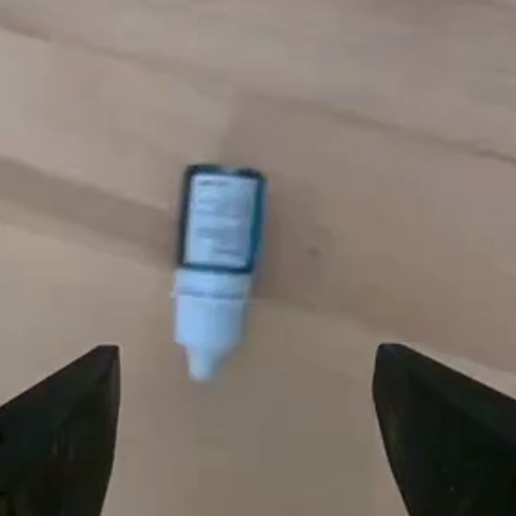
How long is the small blue-capped bottle at its longest point? (in cm) Roughly is fine. Tell me briefly. -> Probably 5 centimeters.
Tell me the distance between the camera and the small blue-capped bottle. (in cm) Roughly is fine. Tell me briefly. -> It's 13 centimeters away.
